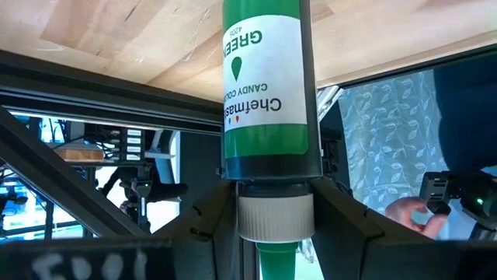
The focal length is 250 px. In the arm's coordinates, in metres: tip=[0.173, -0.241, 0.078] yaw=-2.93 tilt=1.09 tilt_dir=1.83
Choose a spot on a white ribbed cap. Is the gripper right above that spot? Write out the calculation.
White ribbed cap: at (276, 218)
Going straight down, the gripper lands at: (254, 16)
Error right in the image ~ -0.003 m
Error up in the image ~ 0.026 m, ignoring height (the point only appears below the landing spot because of the viewpoint)
Image right, in the arm's axes = (cos(yaw), sin(yaw)) = (cos(-2.93), sin(-2.93)) = (-0.978, -0.210)
Image up, in the arm's axes = (-sin(yaw), cos(yaw)) = (0.210, -0.978)
Move = error right * image right + error up * image up = -0.003 * (-0.978, -0.210) + 0.026 * (0.210, -0.978) = (0.008, -0.025) m
Target = tip + move = (0.173, -0.241) + (0.008, -0.025) = (0.181, -0.266) m
Distance to move = sqrt(0.008**2 + (-0.025)**2) = 0.026 m
Lined up (within 0.02 m)? 0.026 >= 0.02, so no
